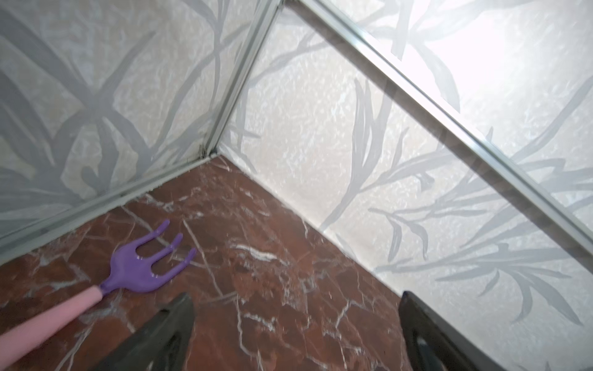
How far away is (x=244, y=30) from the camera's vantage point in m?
0.43

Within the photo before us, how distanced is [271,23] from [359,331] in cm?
63.5

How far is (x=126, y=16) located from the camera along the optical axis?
238 mm

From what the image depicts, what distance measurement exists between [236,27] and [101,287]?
44.3 cm

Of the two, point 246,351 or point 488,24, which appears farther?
point 488,24

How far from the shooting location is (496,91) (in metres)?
0.41

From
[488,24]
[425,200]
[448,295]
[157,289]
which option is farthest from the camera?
[448,295]

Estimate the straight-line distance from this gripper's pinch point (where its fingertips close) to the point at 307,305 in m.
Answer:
0.34

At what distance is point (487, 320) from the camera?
0.60 m

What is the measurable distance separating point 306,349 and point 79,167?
1.403 feet

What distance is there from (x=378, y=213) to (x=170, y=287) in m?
0.49

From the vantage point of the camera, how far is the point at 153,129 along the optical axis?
383 millimetres

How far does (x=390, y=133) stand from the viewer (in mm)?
486

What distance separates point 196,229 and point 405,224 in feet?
1.66

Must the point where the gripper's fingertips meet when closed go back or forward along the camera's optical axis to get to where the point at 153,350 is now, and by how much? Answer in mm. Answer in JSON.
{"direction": "back", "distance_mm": 24}

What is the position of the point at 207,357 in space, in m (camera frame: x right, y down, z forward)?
(-0.109, 0.198, 0.255)

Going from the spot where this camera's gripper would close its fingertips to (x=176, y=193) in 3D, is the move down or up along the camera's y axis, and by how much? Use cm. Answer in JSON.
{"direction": "up", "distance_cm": 3.6}

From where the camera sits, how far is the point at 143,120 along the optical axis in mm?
352

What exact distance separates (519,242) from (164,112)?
83.7 centimetres

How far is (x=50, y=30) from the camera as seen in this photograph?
0.631 ft

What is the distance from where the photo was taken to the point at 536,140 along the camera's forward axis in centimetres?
42.4

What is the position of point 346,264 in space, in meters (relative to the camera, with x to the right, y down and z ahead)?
(0.135, 0.197, 0.549)

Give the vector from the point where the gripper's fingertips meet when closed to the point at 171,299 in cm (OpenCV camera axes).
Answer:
(-16.4, 9.1, 18.1)

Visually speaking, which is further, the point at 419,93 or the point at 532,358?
the point at 532,358

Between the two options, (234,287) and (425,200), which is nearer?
(234,287)

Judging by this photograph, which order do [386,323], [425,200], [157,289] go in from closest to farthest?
[157,289] → [386,323] → [425,200]

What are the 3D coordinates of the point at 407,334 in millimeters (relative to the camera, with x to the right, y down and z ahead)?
(47, 58, 86)
